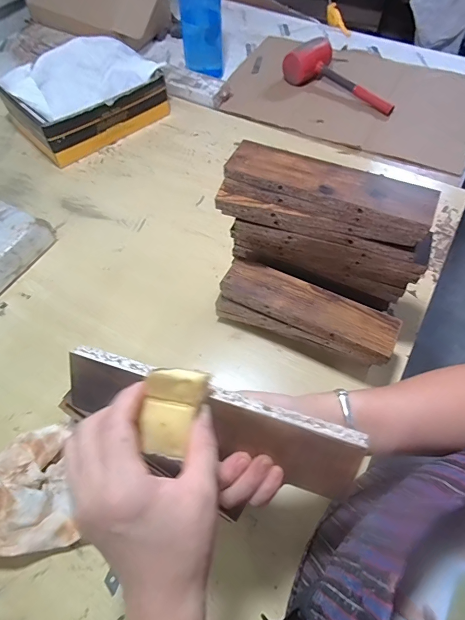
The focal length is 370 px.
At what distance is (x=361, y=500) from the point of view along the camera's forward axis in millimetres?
370

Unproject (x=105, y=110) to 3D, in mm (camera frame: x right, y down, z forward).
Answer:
(-276, -433, 819)

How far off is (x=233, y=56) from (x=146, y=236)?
814mm

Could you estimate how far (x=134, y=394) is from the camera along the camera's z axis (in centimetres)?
24.6

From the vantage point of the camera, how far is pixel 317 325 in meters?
0.49

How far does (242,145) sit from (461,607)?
18.63 inches

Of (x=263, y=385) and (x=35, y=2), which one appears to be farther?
(x=35, y=2)

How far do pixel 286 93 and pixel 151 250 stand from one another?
2.131 feet

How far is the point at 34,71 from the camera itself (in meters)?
0.82

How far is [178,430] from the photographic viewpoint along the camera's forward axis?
0.821 feet

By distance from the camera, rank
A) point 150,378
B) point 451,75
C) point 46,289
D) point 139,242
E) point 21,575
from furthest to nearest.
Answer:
point 451,75 → point 139,242 → point 46,289 → point 21,575 → point 150,378

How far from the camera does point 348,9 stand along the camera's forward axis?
1.84 meters

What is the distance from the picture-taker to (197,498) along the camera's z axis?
8.69 inches

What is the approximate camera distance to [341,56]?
3.650ft

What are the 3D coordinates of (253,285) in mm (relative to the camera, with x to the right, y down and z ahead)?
(30, -34, 524)

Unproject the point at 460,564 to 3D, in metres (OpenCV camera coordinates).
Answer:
(0.129, 0.144, 0.203)

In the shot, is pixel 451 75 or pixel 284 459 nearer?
pixel 284 459

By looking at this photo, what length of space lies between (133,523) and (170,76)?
3.535ft

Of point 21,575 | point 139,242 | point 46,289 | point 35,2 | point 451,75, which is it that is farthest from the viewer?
point 35,2

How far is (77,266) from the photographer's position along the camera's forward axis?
0.66 m

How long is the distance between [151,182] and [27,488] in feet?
1.98

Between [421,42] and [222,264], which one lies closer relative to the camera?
[222,264]

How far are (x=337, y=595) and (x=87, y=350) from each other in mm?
255
